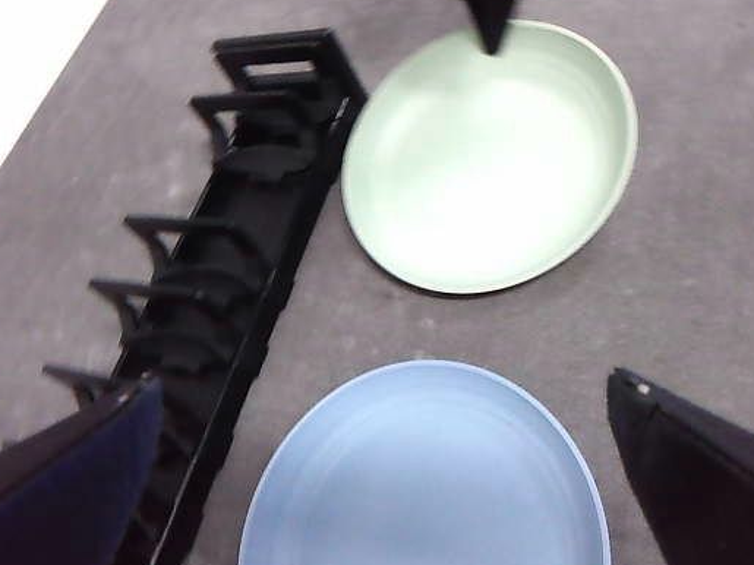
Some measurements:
The lateral and vertical move bringing the gripper in line with the pale plate near (x=428, y=489) is 23 millimeters right and 177 millimeters down.
The lateral shift required before the jaws line up with the green plate near (x=486, y=164) is 72 millimeters right.
In the pointing direction, the distance still to close between the jaws and the green plate near (x=486, y=164) is 356 millimeters.
